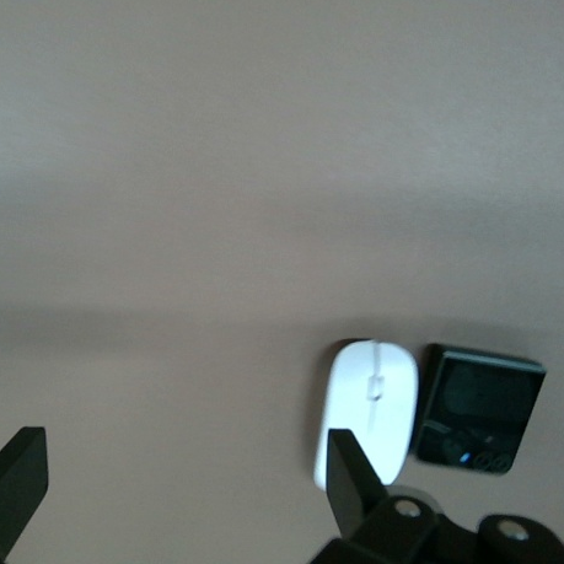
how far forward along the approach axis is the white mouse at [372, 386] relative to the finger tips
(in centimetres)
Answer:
14.0
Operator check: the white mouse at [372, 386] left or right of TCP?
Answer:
right
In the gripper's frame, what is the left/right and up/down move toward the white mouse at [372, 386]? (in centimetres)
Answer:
11.1 to the right, 2.2 down
